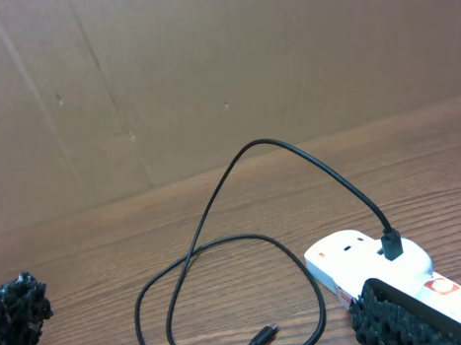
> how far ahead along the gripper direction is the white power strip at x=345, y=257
6.4 in.
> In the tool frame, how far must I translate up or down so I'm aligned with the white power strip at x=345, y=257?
Down by 4.7 in.
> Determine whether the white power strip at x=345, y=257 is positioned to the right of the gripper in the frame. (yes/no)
Yes.
